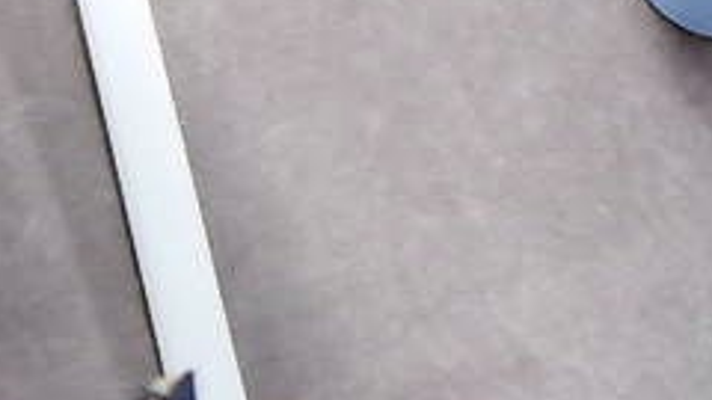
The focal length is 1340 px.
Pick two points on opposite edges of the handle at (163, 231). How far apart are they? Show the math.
Actual span ~ 1.8 cm
Edges: (133, 239), (203, 222)
Span in the image = sqrt((203 - 133)**2 + (239 - 222)**2) = 72 px
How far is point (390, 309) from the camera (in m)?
0.381
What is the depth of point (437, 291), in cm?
38.8
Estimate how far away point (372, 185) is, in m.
0.398
